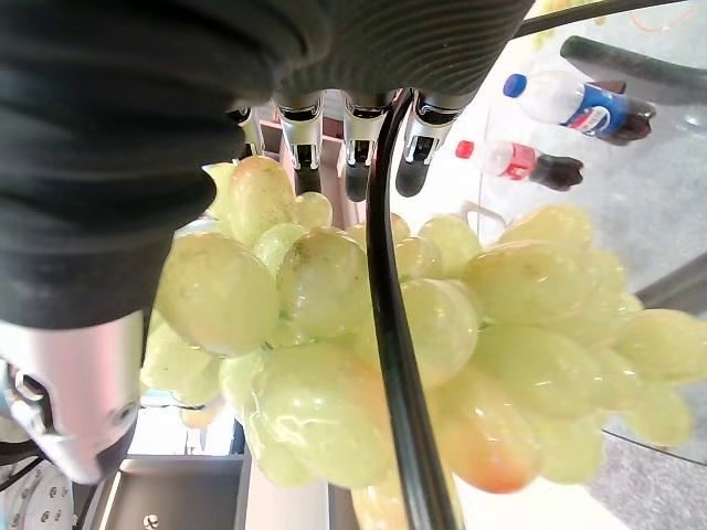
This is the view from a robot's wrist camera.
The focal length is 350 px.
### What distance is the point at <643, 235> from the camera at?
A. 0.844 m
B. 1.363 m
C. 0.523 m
C

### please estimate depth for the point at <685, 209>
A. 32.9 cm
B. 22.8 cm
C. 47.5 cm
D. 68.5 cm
C

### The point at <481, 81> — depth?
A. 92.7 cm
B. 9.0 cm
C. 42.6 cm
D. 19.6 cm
B

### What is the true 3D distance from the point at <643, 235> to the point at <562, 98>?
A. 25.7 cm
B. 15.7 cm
A

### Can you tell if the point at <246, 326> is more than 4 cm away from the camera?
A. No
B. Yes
B

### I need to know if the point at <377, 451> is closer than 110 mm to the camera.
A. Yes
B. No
A

